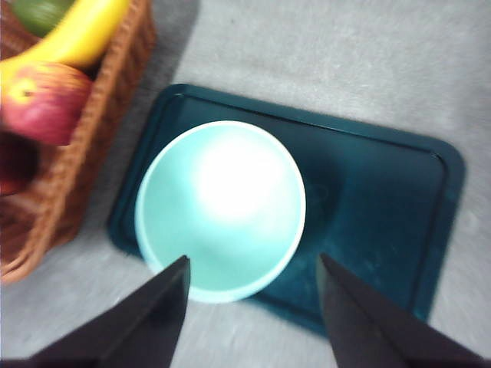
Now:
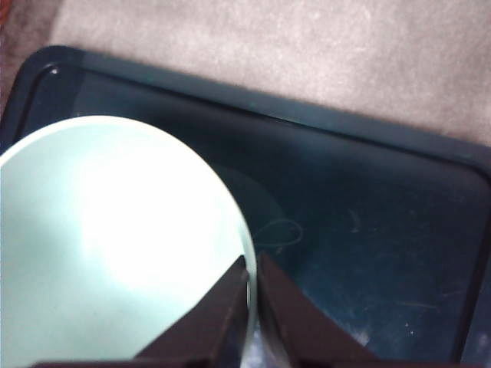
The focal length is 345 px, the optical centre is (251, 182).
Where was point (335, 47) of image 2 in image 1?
[349, 84]
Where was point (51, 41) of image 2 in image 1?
[173, 81]
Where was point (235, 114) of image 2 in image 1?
[288, 123]
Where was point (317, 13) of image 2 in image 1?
[338, 64]
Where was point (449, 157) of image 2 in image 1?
[417, 146]
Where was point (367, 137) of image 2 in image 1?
[368, 135]
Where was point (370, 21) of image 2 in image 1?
[371, 68]
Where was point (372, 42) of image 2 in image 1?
[372, 81]
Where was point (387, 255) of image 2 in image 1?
[379, 204]
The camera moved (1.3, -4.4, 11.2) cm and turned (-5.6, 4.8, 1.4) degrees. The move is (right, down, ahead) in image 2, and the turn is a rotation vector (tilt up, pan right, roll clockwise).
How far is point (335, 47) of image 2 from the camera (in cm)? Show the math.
Same point in image 1: (349, 84)
Lens distortion: small
Without the rotation = (349, 84) rotated by (5.6, -4.8, -1.4) degrees = (318, 47)
Parallax in x = 318 - 335 = -17 px
Pixels from centre = 318 - 251 = 67 px
Depth = (focal length · move right - pixels from centre · move ahead) / parallax = (345 · 1.3 - 67 · 11.2) / (-17) = (448.5 - 750.4) / (-17) = -301.9 / (-17) = 17.8 cm
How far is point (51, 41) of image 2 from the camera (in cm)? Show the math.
Same point in image 1: (173, 81)
Lens distortion: small
Without the rotation = (173, 81) rotated by (5.6, -4.8, -1.4) degrees = (136, 43)
Parallax in x = 136 - 51 = 85 px
Pixels from centre = 136 - 251 = -115 px
Depth = (focal length · move right - pixels from centre · move ahead) / parallax = (345 · 1.3 - (-115) · 11.2) / 85 = (448.5 - (-1288)) / 85 = 1736.5 / 85 = 20.4 cm
